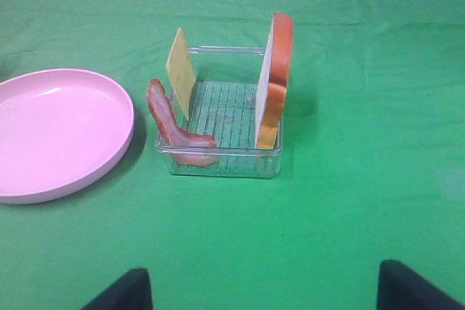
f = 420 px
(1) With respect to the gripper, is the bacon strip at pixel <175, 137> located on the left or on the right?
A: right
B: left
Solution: B
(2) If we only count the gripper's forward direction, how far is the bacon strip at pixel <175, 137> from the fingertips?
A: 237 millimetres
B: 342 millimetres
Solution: B
